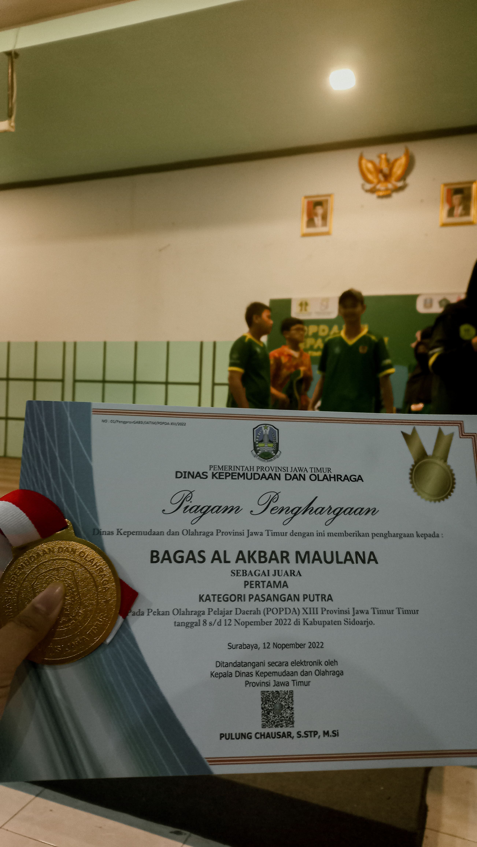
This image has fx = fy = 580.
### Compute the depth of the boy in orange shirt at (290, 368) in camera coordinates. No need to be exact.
Approx. 426 cm.

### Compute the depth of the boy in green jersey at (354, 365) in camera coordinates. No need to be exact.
Approx. 311 cm.

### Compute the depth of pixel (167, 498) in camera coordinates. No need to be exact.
Approx. 116 cm.

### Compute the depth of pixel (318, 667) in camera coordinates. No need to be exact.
Approx. 115 cm.

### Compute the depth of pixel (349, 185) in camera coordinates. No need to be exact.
Approx. 428 cm.

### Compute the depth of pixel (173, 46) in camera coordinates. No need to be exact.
Approx. 331 cm.

